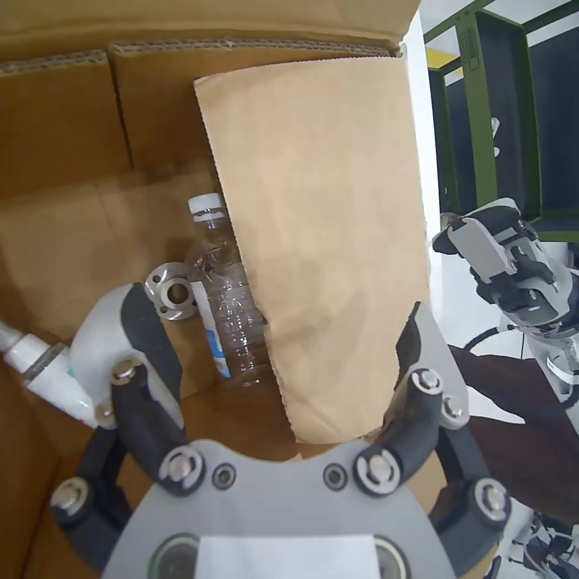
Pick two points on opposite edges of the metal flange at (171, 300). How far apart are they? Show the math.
Real size ≈ 5.2 cm
Edge pixels: (164, 264), (176, 320)
Apparent size = sqrt((176 - 164)^2 + (320 - 264)^2) = 57 px
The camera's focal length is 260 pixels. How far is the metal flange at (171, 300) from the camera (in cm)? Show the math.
Distance = focal length * real size / apparent size = 260 * 5.2 / 57 = 23.7 cm
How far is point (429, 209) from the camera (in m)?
0.415
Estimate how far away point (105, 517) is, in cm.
6.1
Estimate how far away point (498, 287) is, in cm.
19.8
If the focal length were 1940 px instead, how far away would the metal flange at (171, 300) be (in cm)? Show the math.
Distance = focal length * real size / apparent size = 1940 * 5.2 / 57 = 177.0 cm
